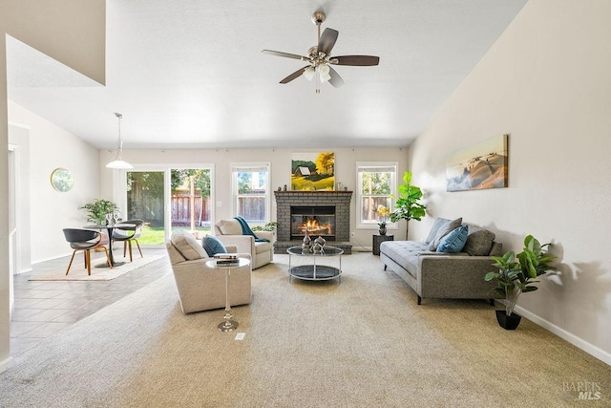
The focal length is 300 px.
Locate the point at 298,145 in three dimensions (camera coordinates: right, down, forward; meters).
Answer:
(-0.17, -1.41, 7.18)

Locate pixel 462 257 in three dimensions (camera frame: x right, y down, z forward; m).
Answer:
(1.78, 0.61, 3.38)

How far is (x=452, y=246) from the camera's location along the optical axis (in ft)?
11.8

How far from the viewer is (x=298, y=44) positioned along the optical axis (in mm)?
3771

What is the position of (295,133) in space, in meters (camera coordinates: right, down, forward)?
(-0.22, -1.54, 6.50)

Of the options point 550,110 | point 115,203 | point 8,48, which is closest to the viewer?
point 8,48

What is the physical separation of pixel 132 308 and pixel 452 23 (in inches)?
193

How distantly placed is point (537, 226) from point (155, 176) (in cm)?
772

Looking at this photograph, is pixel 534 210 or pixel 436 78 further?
pixel 436 78

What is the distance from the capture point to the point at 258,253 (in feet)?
17.0

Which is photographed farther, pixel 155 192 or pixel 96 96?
pixel 155 192

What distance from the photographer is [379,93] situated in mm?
4879

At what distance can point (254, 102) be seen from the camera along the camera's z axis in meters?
5.23

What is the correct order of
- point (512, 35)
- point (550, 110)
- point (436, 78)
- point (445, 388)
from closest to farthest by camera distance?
point (445, 388), point (550, 110), point (512, 35), point (436, 78)

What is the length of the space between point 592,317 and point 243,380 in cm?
277

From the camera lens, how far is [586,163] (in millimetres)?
2453

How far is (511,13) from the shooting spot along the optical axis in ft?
10.8

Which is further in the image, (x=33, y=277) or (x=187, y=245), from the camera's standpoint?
(x=33, y=277)

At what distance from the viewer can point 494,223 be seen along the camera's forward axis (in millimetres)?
3777

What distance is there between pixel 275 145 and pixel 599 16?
5723 millimetres

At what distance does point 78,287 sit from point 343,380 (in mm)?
4051

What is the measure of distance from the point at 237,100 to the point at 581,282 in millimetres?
5027

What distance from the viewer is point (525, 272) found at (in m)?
2.73
